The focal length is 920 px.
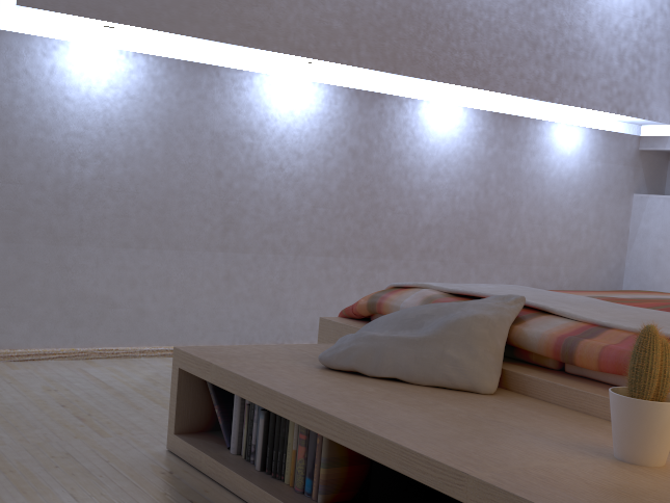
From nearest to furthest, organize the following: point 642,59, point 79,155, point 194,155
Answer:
point 79,155, point 194,155, point 642,59

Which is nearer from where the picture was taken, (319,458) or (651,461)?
(651,461)

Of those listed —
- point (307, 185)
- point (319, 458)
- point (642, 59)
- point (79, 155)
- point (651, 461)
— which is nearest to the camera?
point (651, 461)

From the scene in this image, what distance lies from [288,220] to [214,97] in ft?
2.24

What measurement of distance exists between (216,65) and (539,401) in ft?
7.86

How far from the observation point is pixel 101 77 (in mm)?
3818

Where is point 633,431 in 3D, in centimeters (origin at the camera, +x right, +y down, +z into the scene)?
(57, 35, 177)

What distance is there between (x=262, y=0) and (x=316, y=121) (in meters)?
0.69

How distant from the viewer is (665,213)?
5602mm

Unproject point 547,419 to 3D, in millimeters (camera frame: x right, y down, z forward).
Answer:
(489, 386, 2119)

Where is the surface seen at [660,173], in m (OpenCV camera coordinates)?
(2.05, -0.49, 5.92)

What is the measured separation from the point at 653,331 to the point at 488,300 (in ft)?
2.79

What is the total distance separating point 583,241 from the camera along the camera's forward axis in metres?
5.58

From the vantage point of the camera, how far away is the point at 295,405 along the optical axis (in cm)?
209

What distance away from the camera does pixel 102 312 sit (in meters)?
3.91

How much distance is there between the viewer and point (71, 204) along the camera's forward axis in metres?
3.79

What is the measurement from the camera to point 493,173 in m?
5.11

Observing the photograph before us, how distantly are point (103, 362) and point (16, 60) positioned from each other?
127 centimetres

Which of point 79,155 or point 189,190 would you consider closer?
point 79,155

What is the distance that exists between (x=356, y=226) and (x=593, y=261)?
70.6 inches

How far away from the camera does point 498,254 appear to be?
5191 millimetres

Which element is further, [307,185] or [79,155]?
[307,185]

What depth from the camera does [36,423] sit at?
9.21 ft
